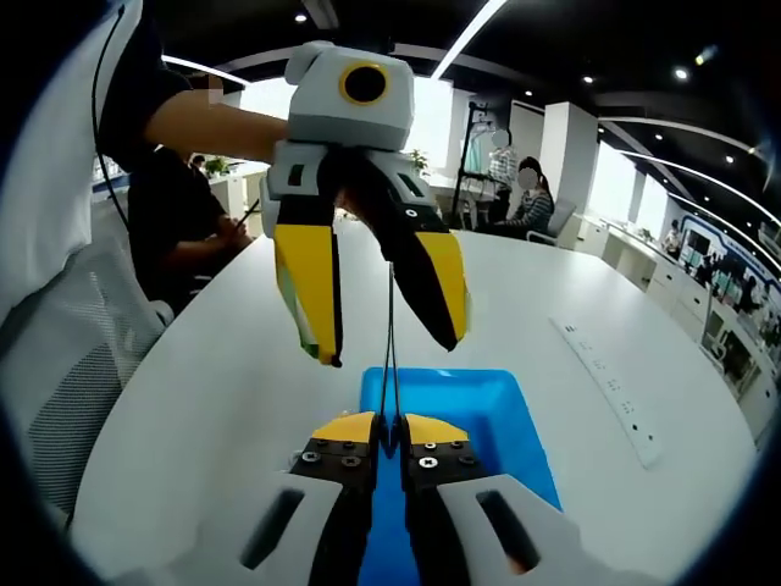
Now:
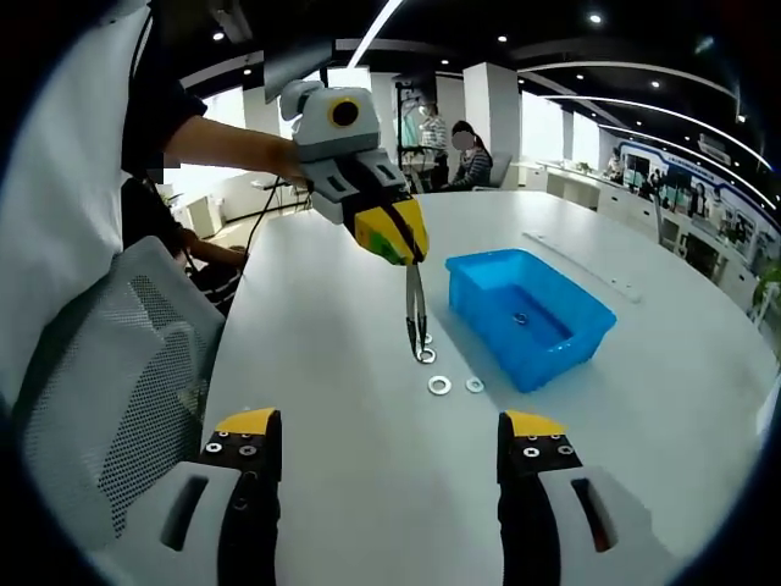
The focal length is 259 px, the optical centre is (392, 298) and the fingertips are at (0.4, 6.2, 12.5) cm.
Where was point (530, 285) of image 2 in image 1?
[497, 420]
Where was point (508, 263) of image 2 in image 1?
[482, 388]
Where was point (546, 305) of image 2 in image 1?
[499, 451]
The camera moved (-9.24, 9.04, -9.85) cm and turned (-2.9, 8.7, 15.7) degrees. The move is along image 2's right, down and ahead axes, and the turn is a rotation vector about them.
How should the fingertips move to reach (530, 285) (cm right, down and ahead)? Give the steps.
Same point in image 1: (497, 420)
Lens distortion: too large to triangulate
Depth ~ 29.8 cm
Right of the camera ~ 17.7 cm
Down from the camera ~ -1.7 cm
From the fingertips = (right, down, depth) - fingertips = (17.7, -1.7, 29.8) - (0.4, 6.2, 12.5) = (17.3, -7.9, 17.3) cm
Would the fingertips close on that exact spot? no
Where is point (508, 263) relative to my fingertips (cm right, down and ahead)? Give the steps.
Same point in image 1: (482, 388)
Lens distortion: too large to triangulate
Depth ~ 30.8 cm
Right of the camera ~ 15.0 cm
Down from the camera ~ -4.6 cm
From the fingertips = (right, down, depth) - fingertips = (15.0, -4.6, 30.8) - (0.4, 6.2, 12.5) = (14.6, -10.8, 18.3) cm
Would the fingertips close on that exact spot? no
